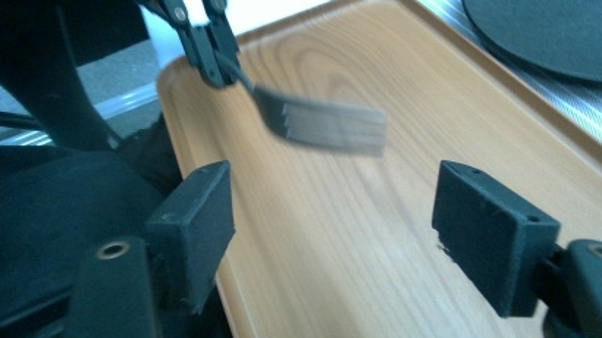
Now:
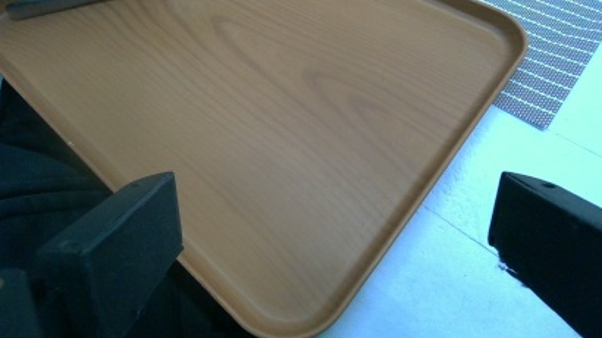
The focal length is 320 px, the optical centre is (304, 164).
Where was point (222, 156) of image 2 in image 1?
[343, 319]
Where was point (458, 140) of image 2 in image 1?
out of view
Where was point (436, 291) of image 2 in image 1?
out of view
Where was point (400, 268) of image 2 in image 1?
out of view
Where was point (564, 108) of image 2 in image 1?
out of view
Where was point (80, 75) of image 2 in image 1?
[231, 155]
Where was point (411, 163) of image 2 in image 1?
out of view
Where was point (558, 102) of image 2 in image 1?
out of view
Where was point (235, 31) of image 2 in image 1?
[394, 161]
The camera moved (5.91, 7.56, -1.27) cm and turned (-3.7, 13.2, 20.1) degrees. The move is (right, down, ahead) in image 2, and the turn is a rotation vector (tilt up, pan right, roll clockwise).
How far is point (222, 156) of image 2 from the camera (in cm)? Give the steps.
Same point in image 1: (343, 319)
Lens distortion: small
Without the rotation = (343, 319) rotated by (3.7, -13.2, -20.1) degrees = (316, 283)
Parallax in y = 283 - 156 = 127 px
Pixels from centre = 283 - 164 = 119 px
Depth = (focal length * move down - pixels from centre * move ahead) / parallax = (320 * 7.56 - 119 * (-1.27)) / 127 = (2419.2 - (-151.13)) / 127 = 2570.33 / 127 = 20.2 cm
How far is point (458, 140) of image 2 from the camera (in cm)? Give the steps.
Same point in image 1: out of view, so can't triangulate
Estimated depth ≈ 18.6 cm
